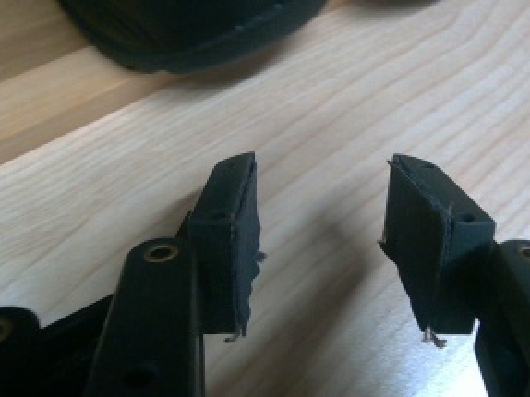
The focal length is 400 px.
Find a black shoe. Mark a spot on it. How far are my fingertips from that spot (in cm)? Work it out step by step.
Where the fingertips would meet: pixel (320, 202), depth ≈ 11.4 cm
Black shoe: pixel (176, 13), depth ≈ 10.3 cm
Ahead = object depth - fingertip depth = 10.3 - 11.4 = -1.1 cm
Right of the fingertips ≈ -3.8 cm
Down from the fingertips ≈ -4.9 cm
Straight-line distance = sqrt(ahead^2 + right^2 + down^2) = sqrt((-1.1)^2 + (-3.8)^2 + (-4.9)^2) = 6.3 cm
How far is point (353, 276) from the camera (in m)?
0.113
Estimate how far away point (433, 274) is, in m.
0.076
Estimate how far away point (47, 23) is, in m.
0.141
